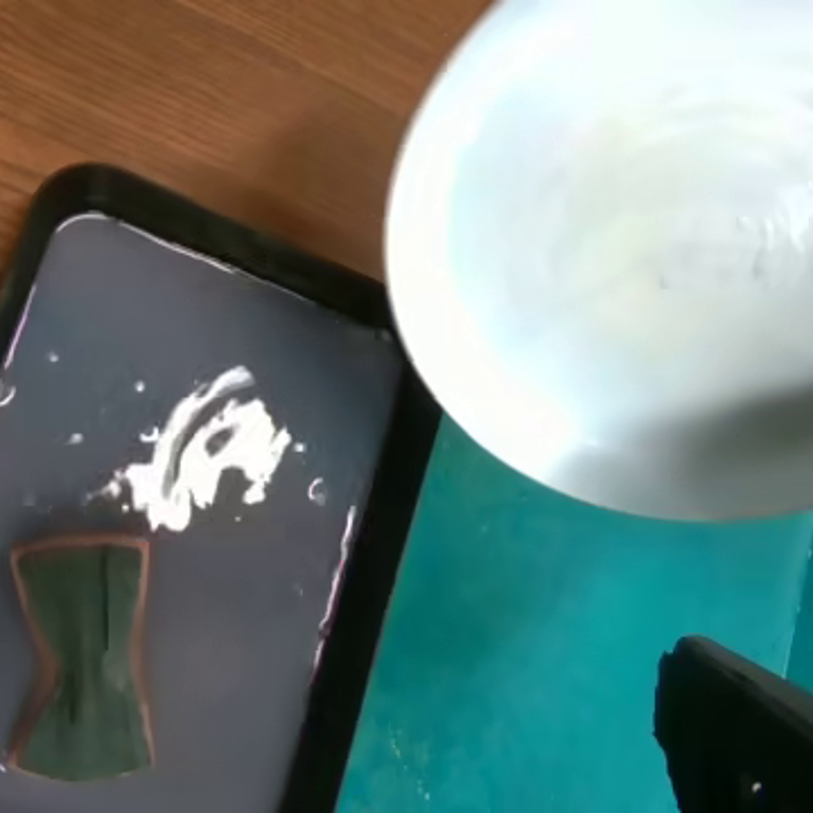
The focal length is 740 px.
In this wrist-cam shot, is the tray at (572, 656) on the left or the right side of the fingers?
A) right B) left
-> A
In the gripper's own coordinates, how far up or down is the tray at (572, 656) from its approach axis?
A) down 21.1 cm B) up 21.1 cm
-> A
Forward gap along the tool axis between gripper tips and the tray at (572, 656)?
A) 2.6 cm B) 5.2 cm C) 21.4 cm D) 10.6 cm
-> C
